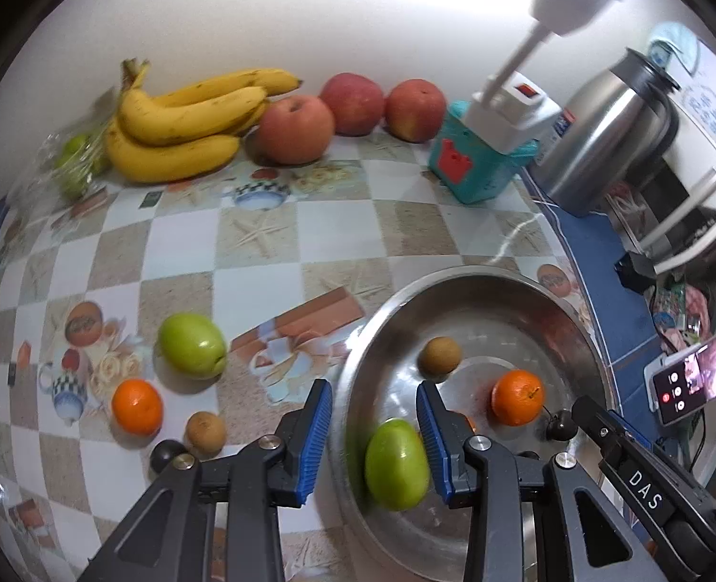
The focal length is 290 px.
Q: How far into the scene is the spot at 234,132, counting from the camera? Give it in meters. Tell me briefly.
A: Roughly 0.247 m.
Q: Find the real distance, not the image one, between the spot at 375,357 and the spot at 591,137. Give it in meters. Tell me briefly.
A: It comes to 0.377 m.
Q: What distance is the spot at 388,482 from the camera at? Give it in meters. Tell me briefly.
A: It's roughly 0.131 m from the lens.
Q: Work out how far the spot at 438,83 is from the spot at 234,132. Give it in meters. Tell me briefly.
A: About 0.284 m.
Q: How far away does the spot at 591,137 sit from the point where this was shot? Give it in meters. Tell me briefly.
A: Approximately 0.243 m.
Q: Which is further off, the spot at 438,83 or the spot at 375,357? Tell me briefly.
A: The spot at 438,83, I'd say.
